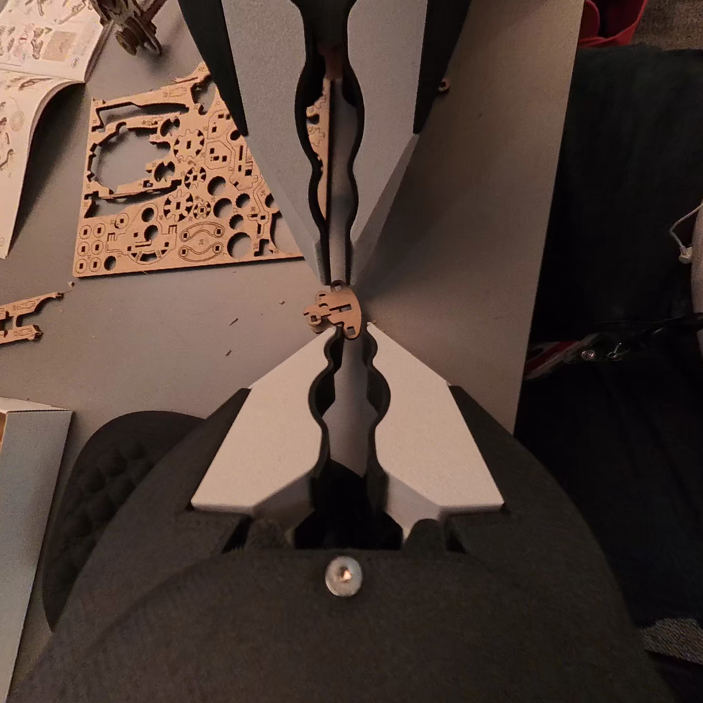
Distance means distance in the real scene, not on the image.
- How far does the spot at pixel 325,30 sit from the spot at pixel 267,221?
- Roughly 87 mm
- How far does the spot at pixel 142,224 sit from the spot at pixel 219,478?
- Roughly 206 mm
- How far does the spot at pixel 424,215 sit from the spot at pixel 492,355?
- Roughly 79 mm
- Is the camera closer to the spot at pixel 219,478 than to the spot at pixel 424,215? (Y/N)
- Y
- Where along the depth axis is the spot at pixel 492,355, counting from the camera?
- Roughly 146 mm
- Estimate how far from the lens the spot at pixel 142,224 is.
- Roughly 208 mm
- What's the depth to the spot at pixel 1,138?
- Roughly 241 mm
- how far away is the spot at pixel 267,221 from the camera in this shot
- Roughly 184 mm
